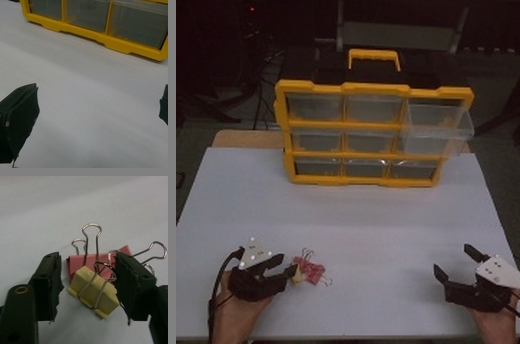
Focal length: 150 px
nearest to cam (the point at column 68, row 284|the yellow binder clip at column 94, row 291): The yellow binder clip at column 94, row 291.
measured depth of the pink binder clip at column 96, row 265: 0.146 m.
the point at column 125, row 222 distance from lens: 0.213 m.
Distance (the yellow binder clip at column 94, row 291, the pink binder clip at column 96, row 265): 0.029 m.
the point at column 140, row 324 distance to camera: 0.143 m.
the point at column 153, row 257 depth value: 0.187 m.
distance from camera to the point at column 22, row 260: 0.149 m.
